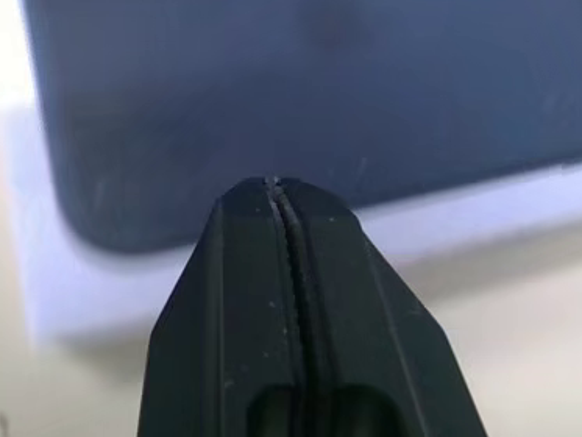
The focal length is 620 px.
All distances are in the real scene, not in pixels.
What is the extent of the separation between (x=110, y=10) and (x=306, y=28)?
35 millimetres

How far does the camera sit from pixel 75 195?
98mm

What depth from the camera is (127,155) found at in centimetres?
10.0

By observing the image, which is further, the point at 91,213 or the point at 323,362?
the point at 91,213

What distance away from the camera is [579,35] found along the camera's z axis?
129 mm

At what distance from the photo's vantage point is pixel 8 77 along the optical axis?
0.10m

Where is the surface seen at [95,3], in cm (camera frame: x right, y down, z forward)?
(-3.4, -3.8, 10.3)

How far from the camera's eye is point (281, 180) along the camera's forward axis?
0.09 m

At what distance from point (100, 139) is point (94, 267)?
0.02m

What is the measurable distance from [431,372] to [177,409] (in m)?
0.03

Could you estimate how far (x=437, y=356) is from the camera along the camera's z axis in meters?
0.07

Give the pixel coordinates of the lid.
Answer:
[350, 49]

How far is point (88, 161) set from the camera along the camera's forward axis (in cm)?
9.9

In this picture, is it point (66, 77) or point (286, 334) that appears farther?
point (66, 77)

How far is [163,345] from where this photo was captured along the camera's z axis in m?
0.07

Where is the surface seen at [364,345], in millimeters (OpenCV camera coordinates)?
(7, 13, 64)

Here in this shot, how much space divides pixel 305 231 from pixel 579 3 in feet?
0.30
